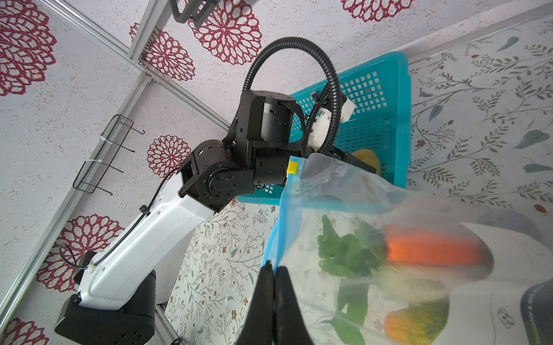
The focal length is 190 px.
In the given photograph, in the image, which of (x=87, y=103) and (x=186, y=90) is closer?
(x=87, y=103)

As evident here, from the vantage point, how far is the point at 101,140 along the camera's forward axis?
0.619m

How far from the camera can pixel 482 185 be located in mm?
266

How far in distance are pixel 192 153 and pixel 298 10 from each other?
0.394 m

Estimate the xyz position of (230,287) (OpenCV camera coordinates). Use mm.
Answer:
(-116, 295, 504)

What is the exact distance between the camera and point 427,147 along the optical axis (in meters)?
0.329

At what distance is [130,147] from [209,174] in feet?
2.095

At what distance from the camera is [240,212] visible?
1.985 feet

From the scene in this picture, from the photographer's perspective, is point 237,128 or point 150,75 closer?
point 237,128

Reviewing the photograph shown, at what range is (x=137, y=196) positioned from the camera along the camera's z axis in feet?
2.269

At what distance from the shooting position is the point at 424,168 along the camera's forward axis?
320 millimetres

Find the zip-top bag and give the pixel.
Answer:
(344, 185)

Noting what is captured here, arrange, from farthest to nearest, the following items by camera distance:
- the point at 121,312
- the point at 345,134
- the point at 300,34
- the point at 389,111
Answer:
the point at 300,34
the point at 345,134
the point at 389,111
the point at 121,312

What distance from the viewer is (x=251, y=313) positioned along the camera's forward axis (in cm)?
6.6

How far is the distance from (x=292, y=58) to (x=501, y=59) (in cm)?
41.0

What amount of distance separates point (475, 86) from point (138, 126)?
35.92 inches

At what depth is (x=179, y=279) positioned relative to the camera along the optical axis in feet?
2.227

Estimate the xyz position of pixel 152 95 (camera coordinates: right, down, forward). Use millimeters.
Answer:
(-469, -259, 739)
